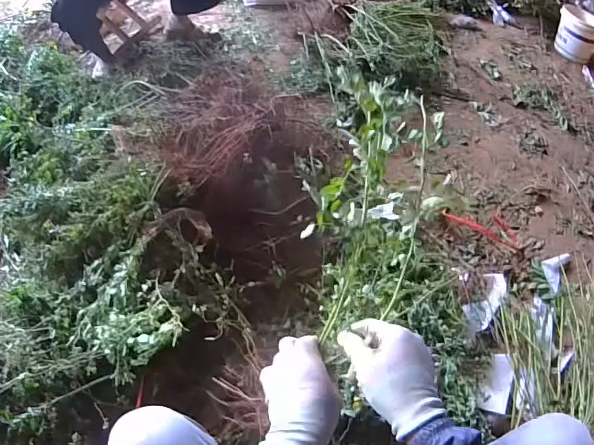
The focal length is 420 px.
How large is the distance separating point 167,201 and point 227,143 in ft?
0.629

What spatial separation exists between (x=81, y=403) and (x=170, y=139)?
2.135 feet

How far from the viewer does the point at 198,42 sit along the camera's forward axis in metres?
1.689

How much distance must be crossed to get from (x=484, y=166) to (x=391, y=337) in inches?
44.47

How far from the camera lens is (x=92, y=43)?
1390 mm

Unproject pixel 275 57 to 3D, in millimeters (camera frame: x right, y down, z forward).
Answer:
(-84, -702, 1695)

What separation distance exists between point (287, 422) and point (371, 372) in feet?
0.380

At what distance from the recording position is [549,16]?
2104 millimetres

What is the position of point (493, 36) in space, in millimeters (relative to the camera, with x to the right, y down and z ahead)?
(1113, -1074, 2041)

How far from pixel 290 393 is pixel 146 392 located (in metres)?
0.520

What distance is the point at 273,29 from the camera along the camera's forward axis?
1817 mm

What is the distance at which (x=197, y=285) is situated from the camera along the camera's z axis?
0.864 m

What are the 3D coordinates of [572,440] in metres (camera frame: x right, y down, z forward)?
(0.354, 0.259, 0.395)

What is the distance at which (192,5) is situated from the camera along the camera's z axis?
1627 mm

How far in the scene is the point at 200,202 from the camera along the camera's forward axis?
0.957 m

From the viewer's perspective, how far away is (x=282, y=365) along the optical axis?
1.616ft

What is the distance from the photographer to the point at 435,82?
1.608 m
